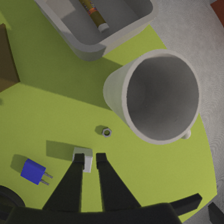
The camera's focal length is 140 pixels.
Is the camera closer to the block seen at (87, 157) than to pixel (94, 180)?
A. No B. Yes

B

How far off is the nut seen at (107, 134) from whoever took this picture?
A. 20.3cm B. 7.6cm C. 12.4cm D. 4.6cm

A

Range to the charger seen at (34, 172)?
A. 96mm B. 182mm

B

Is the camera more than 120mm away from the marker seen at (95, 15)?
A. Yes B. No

A

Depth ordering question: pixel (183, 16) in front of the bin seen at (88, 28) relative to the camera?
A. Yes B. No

B

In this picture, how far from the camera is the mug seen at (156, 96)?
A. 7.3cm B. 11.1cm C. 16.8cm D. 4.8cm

C

